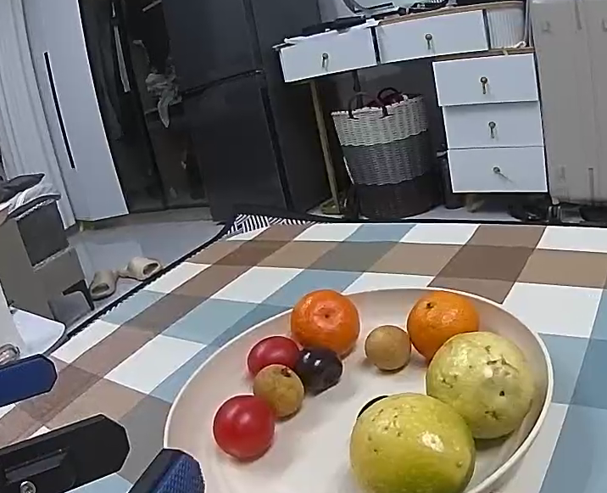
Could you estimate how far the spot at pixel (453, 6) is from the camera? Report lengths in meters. 1.972 meters.
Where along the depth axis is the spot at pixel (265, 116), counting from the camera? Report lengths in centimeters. 242.3 centimeters.
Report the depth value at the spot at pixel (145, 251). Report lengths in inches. 111.0 inches.
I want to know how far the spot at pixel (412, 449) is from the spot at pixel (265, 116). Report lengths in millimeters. 2381 millimeters.
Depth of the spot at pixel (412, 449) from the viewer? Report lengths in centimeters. 15.1 centimeters.
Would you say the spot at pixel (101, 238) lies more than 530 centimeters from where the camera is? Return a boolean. False
